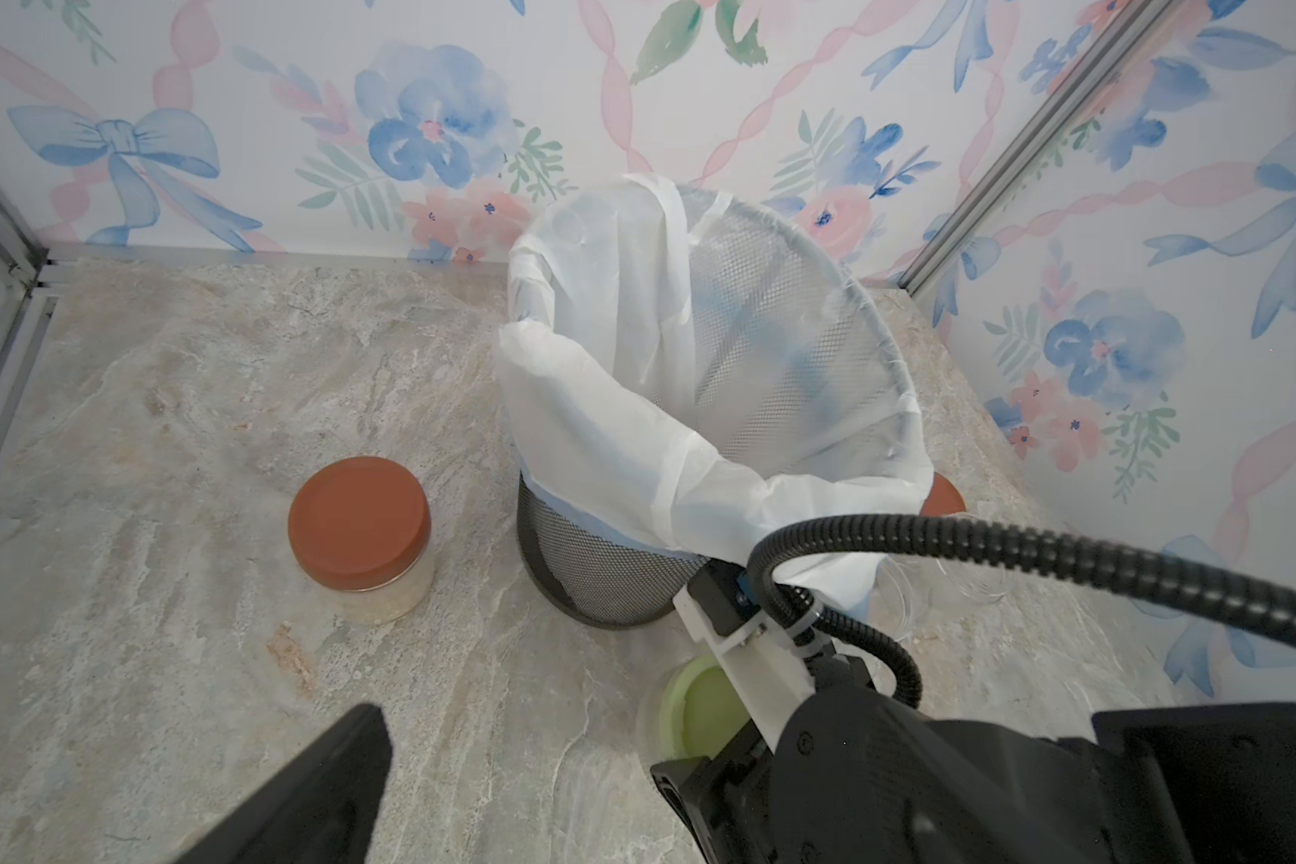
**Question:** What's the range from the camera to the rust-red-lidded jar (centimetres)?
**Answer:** I'd say 32.5 cm.

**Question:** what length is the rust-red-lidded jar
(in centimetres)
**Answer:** It's 11.9 cm long.

